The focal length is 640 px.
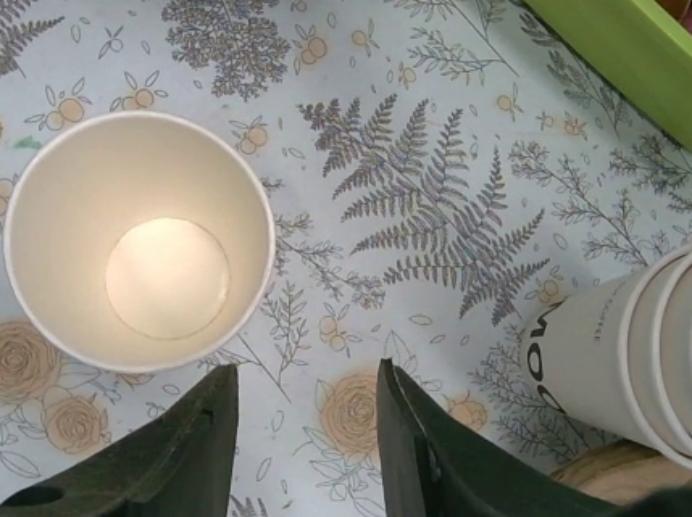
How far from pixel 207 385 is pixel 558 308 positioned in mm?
233

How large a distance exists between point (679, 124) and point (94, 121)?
30.1cm

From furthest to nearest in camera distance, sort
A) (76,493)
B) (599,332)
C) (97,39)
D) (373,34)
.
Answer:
1. (373,34)
2. (97,39)
3. (599,332)
4. (76,493)

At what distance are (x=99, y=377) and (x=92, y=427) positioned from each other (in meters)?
0.024

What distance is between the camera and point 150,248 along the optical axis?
12.29 inches

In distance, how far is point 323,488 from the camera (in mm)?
312

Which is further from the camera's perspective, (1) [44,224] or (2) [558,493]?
(1) [44,224]

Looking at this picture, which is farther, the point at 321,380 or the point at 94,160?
the point at 321,380

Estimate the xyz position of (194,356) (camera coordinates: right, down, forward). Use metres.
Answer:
(-0.050, 0.033, 0.206)

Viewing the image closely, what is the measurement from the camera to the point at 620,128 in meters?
0.376

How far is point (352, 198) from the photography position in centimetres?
33.9

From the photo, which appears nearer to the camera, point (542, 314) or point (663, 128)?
point (542, 314)

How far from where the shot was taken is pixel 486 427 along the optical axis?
0.333 meters

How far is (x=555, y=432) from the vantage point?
1.117 feet

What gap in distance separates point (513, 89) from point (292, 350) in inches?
7.57

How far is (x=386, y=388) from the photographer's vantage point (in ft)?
0.441

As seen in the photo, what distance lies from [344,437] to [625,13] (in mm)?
242

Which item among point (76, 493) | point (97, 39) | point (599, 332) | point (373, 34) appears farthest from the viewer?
point (373, 34)

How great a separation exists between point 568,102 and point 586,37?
36mm

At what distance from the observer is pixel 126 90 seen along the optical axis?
325mm

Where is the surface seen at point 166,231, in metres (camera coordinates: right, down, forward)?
(-0.090, -0.013, 0.315)

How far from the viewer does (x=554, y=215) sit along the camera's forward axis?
1.181 ft

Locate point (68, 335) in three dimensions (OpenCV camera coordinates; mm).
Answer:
(-93, 26, 206)
